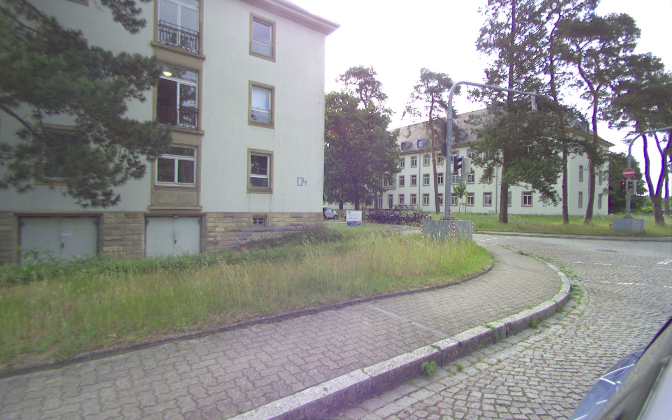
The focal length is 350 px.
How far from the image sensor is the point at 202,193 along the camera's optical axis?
16767mm

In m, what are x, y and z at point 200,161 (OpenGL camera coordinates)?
(-6.27, 2.03, -16.64)

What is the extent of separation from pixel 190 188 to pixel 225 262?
32.8 feet

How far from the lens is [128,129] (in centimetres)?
1016

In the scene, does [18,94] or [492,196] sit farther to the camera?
[492,196]

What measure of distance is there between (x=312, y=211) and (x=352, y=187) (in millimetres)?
15891

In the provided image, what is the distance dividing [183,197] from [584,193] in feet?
173

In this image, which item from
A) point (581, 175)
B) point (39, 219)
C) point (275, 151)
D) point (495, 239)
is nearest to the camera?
point (39, 219)

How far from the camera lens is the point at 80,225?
14.2 m

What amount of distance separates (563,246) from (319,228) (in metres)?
11.5

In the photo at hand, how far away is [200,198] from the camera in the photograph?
16681 millimetres

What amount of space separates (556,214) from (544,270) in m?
36.5

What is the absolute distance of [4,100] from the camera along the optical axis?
22.3 ft

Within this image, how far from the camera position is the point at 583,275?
8837 mm

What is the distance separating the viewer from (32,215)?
523 inches

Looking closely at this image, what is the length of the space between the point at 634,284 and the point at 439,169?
55.8 metres

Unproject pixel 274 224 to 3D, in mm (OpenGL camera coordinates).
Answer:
(-3102, -958, -19071)

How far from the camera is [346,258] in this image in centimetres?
729

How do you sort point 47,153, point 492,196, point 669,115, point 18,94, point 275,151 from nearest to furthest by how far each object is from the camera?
point 18,94
point 47,153
point 275,151
point 669,115
point 492,196

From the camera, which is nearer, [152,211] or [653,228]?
[152,211]

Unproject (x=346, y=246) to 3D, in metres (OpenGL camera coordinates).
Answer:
(0.42, -1.09, -9.73)

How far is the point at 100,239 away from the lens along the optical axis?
1440 centimetres

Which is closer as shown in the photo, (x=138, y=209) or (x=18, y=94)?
(x=18, y=94)
